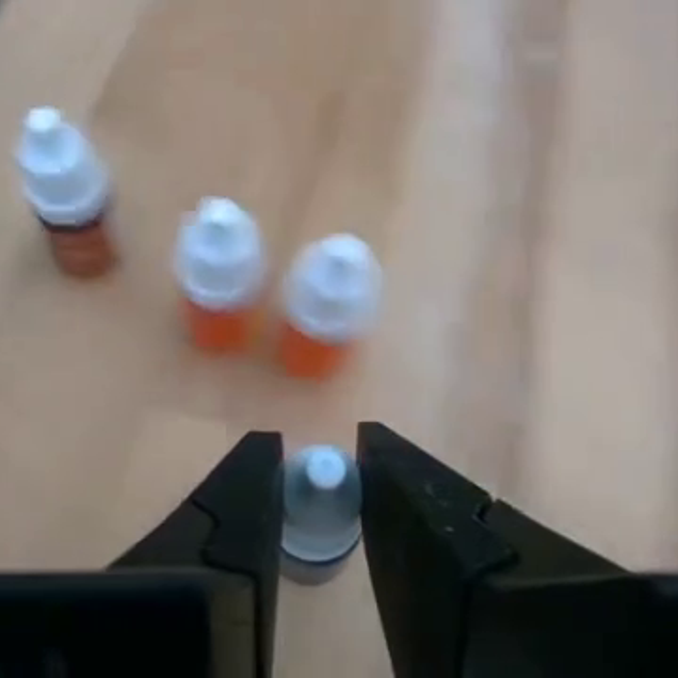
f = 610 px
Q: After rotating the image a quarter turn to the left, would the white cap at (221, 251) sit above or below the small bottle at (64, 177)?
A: above
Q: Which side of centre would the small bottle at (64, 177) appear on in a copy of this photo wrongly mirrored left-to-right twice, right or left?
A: left
